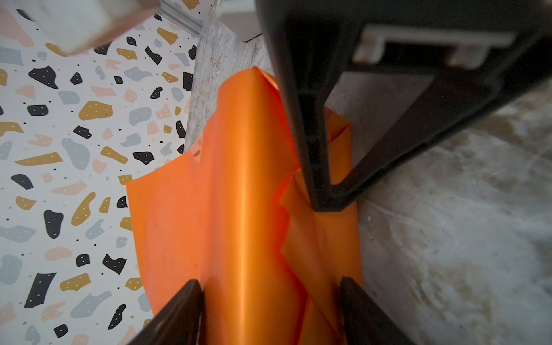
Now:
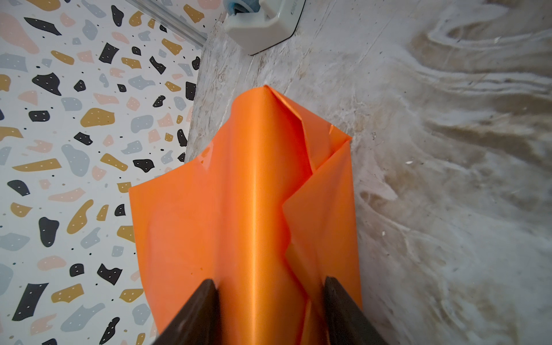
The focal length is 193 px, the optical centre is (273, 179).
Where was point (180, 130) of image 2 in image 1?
[179, 122]
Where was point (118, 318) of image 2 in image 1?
[125, 305]
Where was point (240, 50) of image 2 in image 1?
[234, 37]
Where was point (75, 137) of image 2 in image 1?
[74, 131]
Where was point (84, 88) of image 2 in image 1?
[80, 81]
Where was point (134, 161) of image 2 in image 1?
[134, 154]
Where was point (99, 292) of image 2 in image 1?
[105, 281]
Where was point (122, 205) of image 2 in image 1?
[123, 197]
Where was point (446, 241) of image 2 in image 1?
[428, 224]
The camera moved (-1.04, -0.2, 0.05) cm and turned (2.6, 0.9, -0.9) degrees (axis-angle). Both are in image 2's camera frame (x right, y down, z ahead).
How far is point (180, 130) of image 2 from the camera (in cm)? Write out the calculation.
Match in image 1: (179, 122)
Lens distortion: small
Without the rotation = (179, 122) rotated by (-2.6, -0.9, 0.9) degrees = (177, 130)
Shift in x = 177 - 180 = -3 px, too small to triangulate
Depth by eye ≈ 54.6 cm
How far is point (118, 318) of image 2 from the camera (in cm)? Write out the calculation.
Match in image 1: (125, 305)
Lens distortion: small, but non-square pixels can throw off triangulation
Depth by eye ≈ 38.6 cm
